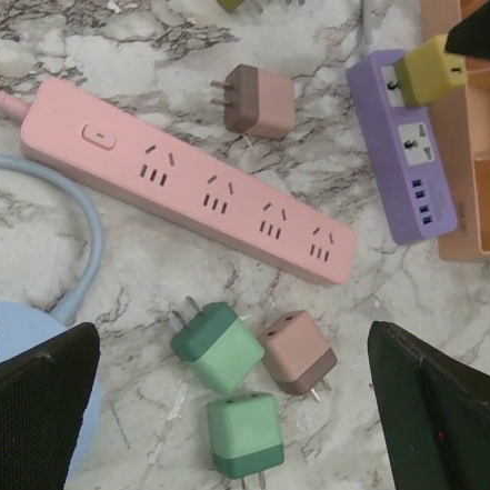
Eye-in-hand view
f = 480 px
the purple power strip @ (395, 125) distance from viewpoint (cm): 38.6
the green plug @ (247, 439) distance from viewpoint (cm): 29.7
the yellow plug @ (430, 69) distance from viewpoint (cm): 36.4
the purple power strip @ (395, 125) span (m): 0.155
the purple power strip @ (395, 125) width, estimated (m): 0.057
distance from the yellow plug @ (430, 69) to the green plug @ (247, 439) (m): 0.300
